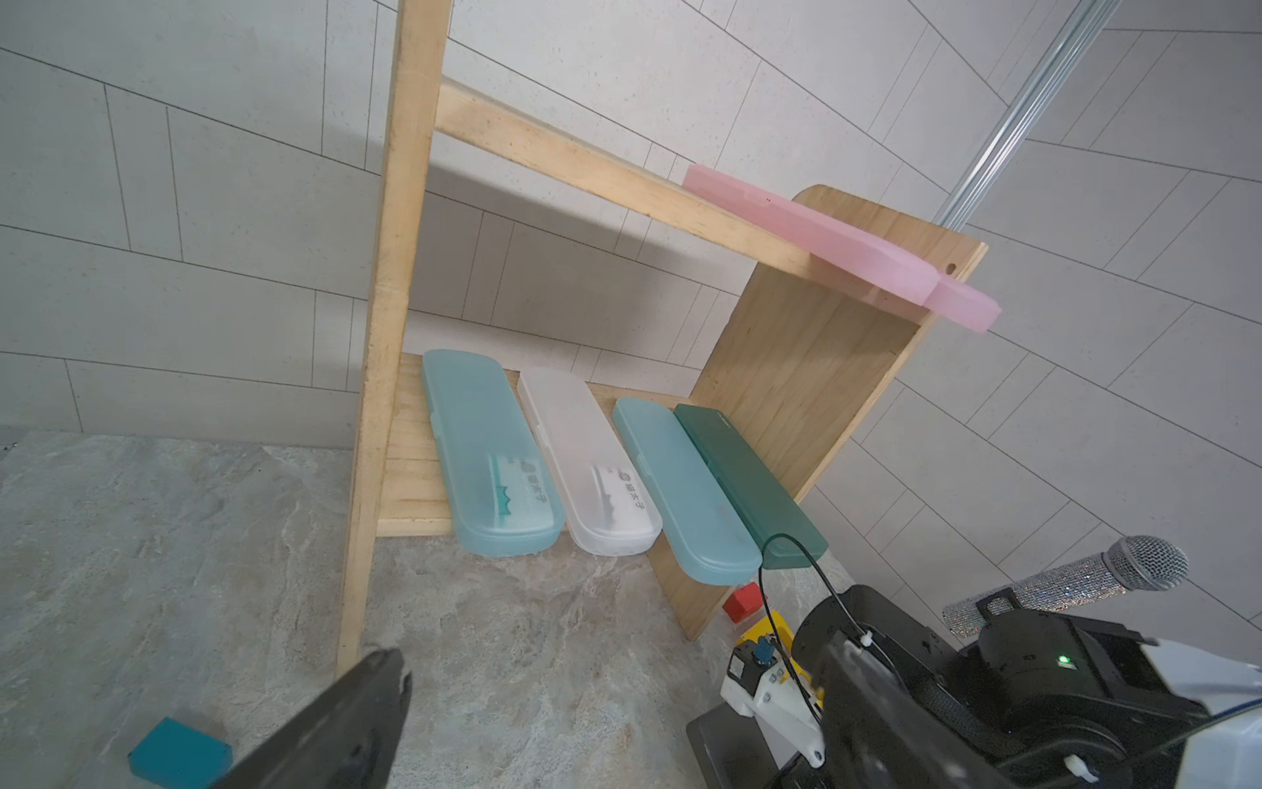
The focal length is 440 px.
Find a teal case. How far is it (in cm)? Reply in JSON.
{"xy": [501, 494], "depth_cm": 29.1}
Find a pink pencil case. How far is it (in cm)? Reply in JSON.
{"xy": [861, 253], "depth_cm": 24.2}
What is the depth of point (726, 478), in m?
0.41
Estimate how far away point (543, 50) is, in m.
0.43
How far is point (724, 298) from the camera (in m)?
0.68
